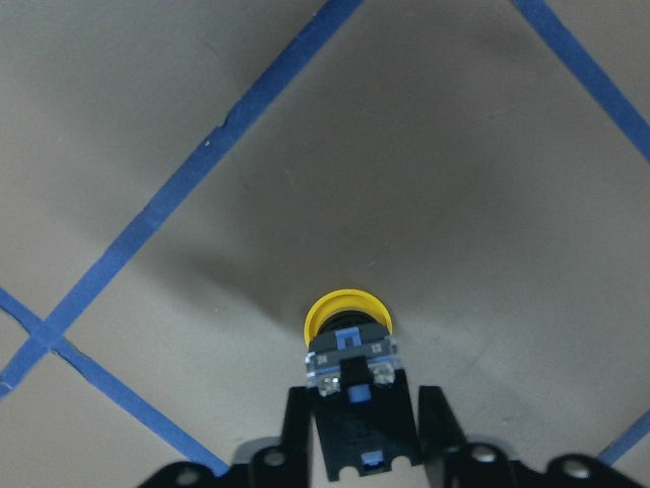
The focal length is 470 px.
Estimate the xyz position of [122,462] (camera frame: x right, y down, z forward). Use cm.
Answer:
(-9.9, 10.5, 22.4)

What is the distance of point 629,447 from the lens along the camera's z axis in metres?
0.235

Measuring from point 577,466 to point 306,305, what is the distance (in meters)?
0.128

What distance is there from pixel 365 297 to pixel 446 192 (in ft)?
0.190

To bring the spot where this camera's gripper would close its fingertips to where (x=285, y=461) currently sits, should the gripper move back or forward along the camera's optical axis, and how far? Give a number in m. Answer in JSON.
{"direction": "back", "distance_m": 0.049}

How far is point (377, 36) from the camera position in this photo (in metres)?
0.189

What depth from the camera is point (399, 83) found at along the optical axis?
0.634 ft

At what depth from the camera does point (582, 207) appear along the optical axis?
0.208 meters

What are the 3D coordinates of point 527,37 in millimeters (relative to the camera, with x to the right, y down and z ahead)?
(81, -84, 191)

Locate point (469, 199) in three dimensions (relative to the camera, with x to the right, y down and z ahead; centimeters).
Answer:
(6.1, -1.9, 20.5)

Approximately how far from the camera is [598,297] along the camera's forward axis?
21.7cm

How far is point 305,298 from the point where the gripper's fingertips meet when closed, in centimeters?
6.5

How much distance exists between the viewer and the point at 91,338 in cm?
21.1

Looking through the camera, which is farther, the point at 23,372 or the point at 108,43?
the point at 23,372

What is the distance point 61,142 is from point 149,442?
0.464ft

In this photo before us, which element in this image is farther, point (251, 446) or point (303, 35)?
point (251, 446)

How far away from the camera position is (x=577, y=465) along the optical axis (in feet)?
0.341

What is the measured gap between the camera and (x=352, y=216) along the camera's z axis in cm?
20.4

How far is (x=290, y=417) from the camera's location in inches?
5.33

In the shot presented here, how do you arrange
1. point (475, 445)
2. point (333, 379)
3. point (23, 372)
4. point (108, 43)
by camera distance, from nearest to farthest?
1. point (475, 445)
2. point (333, 379)
3. point (108, 43)
4. point (23, 372)

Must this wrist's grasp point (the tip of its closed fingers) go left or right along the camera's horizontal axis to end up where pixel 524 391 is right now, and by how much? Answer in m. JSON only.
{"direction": "right", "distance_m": 0.082}

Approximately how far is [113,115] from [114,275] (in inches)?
2.66

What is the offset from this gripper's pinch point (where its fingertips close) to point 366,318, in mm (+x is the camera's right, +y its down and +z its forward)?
(3, -27, 35)

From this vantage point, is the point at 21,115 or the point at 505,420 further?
the point at 505,420

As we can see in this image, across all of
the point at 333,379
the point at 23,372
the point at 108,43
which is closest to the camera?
the point at 333,379

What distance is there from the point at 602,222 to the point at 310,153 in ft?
0.439

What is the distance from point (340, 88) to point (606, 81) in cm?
11.2
